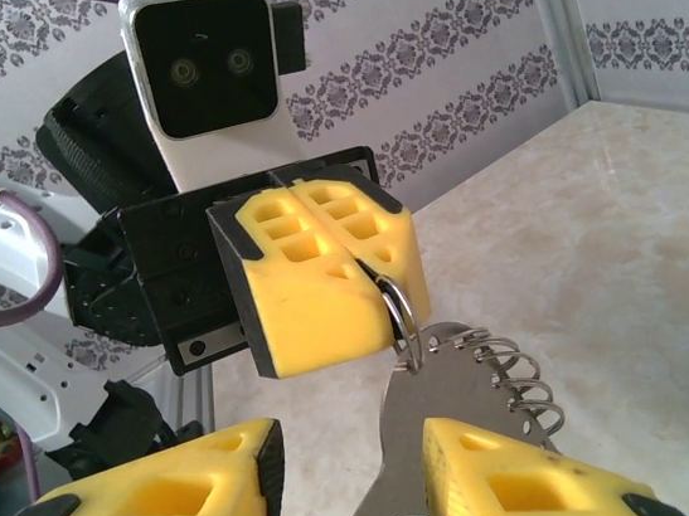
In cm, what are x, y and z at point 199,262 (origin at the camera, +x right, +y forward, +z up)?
(-5.0, 17.3, -0.1)

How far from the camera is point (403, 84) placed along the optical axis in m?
0.742

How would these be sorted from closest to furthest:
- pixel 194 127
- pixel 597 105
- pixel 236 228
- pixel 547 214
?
pixel 236 228
pixel 194 127
pixel 547 214
pixel 597 105

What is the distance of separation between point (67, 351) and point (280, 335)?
74.9cm

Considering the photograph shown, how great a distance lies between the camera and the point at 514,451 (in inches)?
2.96

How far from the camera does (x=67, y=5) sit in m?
0.594

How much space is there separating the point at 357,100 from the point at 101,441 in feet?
1.792

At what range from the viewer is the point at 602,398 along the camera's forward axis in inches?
14.86

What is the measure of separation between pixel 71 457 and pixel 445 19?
28.05 inches

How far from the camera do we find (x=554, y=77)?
2.633 ft

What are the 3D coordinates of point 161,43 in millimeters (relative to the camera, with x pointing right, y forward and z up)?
(-54, 146, 64)

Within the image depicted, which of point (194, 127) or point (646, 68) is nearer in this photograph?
point (194, 127)

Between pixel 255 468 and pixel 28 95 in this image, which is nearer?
pixel 255 468

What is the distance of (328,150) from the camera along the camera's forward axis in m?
0.746

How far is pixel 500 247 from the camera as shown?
589 mm

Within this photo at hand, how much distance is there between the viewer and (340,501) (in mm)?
418

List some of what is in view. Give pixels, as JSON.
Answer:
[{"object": "keyring", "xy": [444, 389]}]

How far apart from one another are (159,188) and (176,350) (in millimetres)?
85
